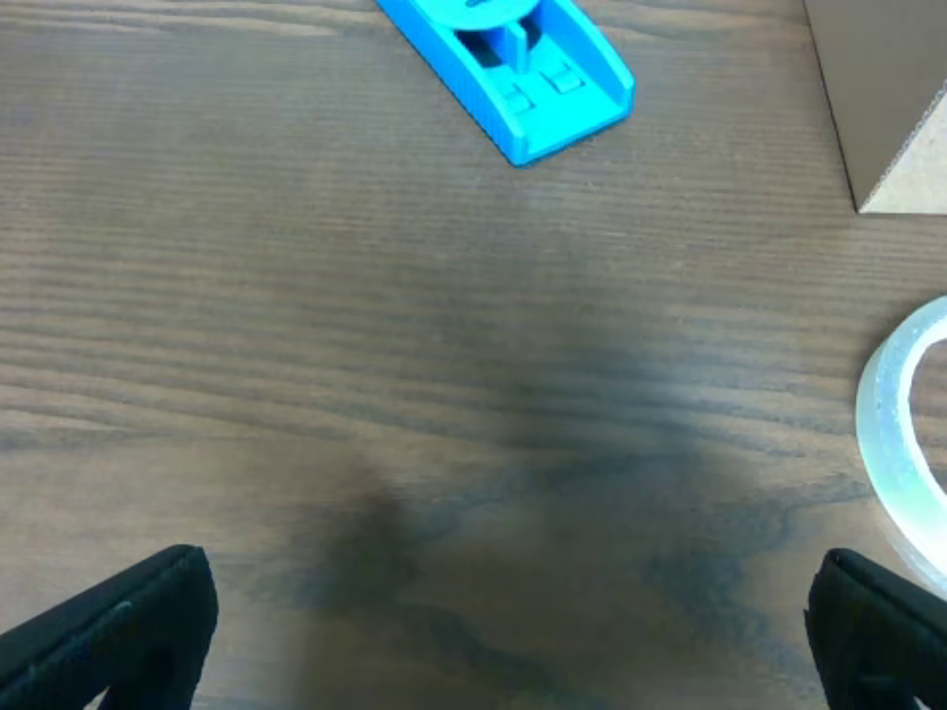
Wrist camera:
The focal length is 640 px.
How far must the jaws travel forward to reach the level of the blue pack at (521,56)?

approximately 19.2 cm

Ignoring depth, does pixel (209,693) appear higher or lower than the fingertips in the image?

lower

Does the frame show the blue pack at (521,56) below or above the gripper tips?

above

